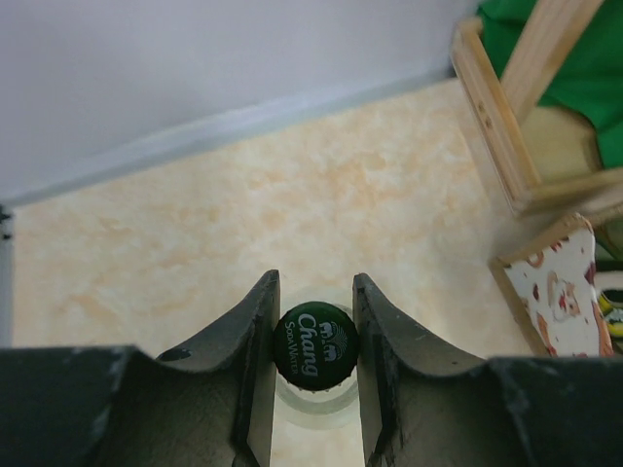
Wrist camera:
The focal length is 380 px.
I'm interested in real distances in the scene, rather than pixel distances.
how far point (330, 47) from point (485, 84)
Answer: 7.0 inches
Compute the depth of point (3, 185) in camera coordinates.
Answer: 19.7 inches
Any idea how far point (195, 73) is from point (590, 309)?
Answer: 16.9 inches
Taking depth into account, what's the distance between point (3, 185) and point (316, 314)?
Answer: 22.5 inches
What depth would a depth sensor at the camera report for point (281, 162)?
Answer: 18.4 inches
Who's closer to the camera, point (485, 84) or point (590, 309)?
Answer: Point (590, 309)
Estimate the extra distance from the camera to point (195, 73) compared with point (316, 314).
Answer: 12.0 inches
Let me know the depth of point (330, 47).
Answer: 17.2 inches
